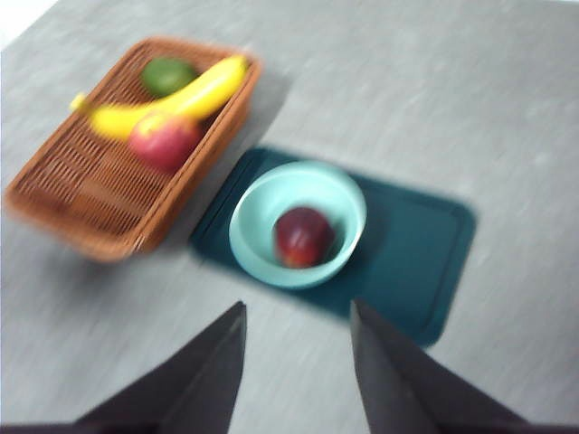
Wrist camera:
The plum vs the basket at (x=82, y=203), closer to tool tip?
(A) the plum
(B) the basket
A
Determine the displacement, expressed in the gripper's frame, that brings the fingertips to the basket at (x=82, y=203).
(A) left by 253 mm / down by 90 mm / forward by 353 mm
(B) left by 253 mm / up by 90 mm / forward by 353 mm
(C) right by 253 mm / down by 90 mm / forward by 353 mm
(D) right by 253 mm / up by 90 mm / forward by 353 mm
A
